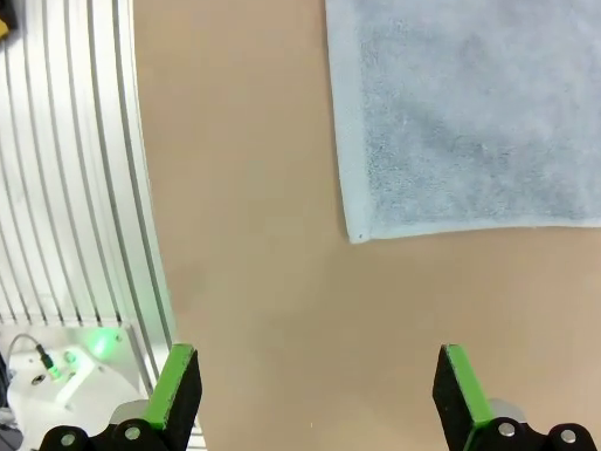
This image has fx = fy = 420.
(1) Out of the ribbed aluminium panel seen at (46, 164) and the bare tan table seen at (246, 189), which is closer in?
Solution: the bare tan table
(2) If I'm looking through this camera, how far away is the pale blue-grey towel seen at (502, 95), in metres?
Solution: 0.253 m
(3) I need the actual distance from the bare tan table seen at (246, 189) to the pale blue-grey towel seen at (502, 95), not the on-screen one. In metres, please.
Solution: 0.184 m
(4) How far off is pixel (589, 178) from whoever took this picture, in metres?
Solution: 0.268 m
